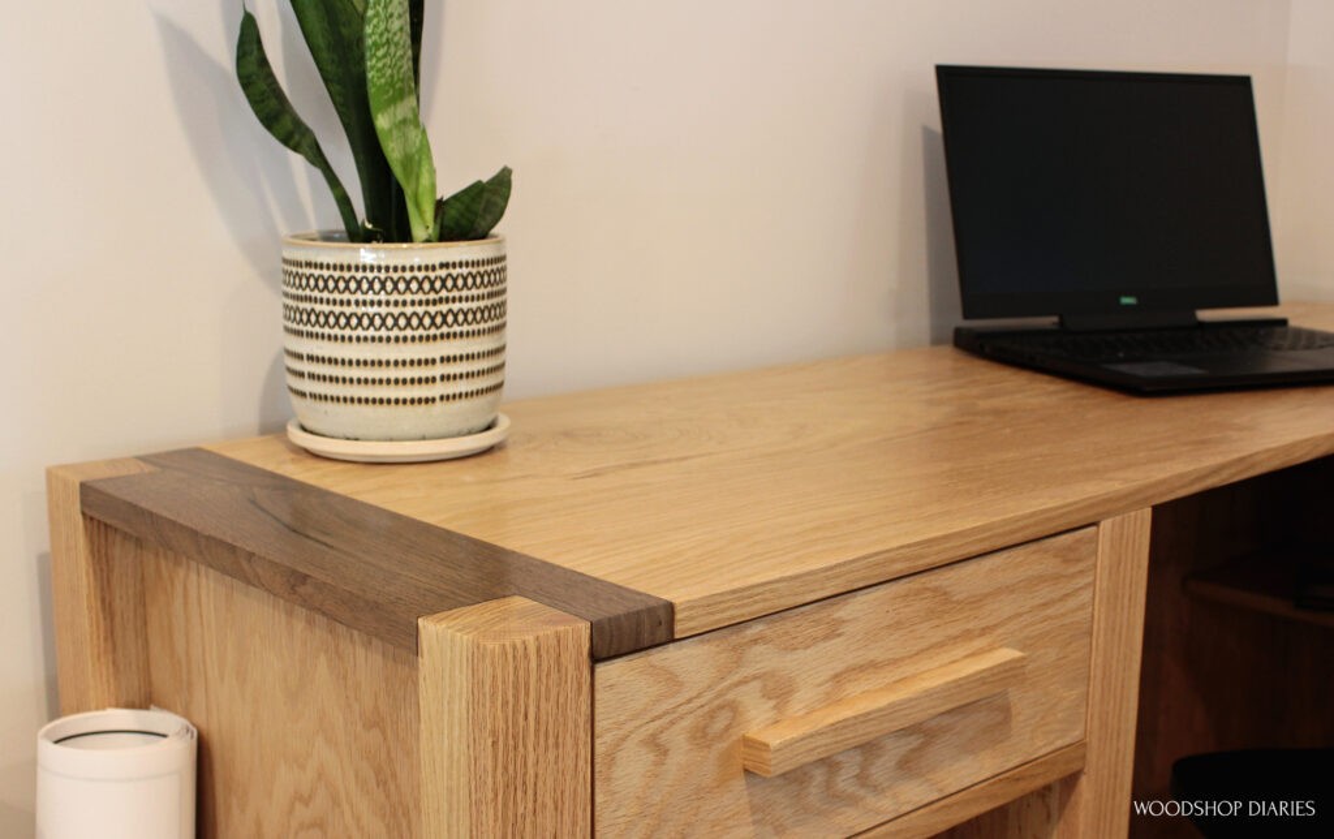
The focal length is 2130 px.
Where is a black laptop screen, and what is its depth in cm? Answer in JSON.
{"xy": [1105, 192], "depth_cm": 204.7}
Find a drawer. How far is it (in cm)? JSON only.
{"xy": [850, 701], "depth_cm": 128.1}
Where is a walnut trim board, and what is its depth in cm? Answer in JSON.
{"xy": [349, 553], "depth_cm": 126.7}
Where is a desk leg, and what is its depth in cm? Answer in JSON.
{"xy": [1111, 683], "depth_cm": 146.2}
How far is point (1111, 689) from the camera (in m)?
1.463
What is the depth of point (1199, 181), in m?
2.116
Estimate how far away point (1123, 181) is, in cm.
206.2
